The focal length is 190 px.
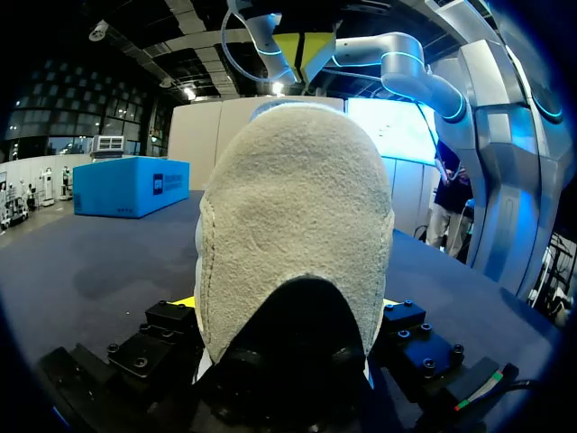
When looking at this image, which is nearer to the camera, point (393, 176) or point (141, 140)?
point (393, 176)

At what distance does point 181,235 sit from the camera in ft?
0.921

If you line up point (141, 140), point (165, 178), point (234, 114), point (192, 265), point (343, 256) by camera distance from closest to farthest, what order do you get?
point (343, 256) < point (192, 265) < point (165, 178) < point (234, 114) < point (141, 140)

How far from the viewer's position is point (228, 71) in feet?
12.775

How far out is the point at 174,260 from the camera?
19.8 cm

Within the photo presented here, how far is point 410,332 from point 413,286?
0.158 meters

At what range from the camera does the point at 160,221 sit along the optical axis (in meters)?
0.341

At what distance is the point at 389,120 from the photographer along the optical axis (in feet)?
5.085

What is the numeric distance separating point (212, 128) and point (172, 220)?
7.670 ft

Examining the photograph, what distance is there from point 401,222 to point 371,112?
153.8cm

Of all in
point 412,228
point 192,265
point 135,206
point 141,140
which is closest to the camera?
point 192,265

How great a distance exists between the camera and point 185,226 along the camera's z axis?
0.327 metres

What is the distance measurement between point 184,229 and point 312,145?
0.324 m

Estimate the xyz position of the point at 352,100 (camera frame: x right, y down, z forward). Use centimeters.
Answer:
(72.2, -133.2, 171.9)

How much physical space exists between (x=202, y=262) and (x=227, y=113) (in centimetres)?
263.8

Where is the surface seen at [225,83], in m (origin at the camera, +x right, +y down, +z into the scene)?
(-1.760, -3.966, 4.249)

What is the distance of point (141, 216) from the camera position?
345mm

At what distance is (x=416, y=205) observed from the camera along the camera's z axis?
7.330 ft

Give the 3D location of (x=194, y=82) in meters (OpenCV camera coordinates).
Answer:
(-2.843, -4.250, 4.193)

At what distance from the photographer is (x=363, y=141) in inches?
2.49

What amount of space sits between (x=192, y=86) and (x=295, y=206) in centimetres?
665.2

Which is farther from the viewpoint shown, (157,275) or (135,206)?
(135,206)
